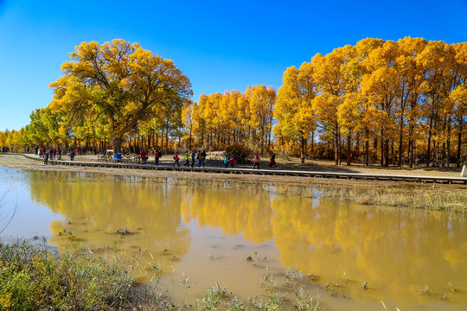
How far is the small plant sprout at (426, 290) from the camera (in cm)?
421.9
